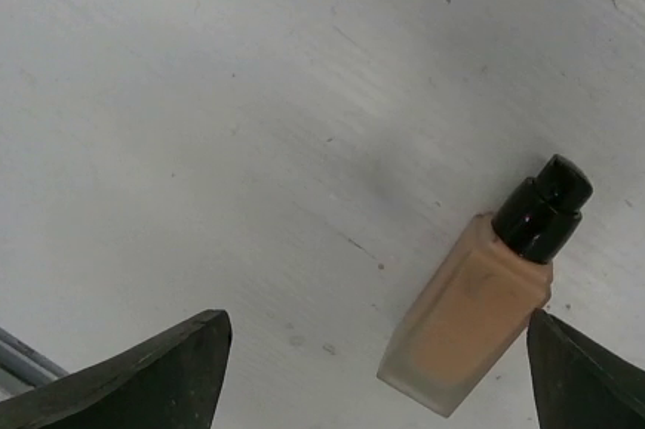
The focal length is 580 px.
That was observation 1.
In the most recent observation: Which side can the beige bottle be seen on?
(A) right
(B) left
A
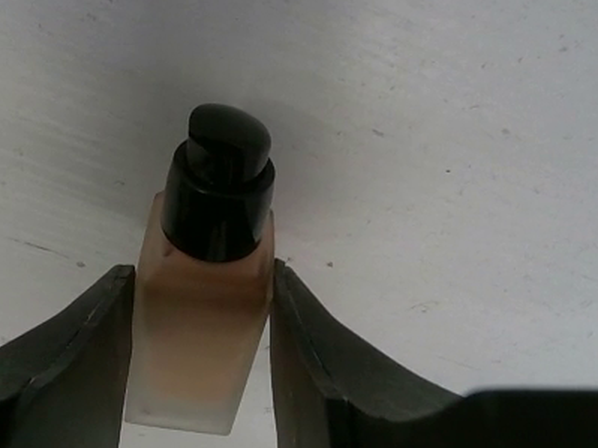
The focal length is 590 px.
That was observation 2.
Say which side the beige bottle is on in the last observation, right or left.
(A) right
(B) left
B
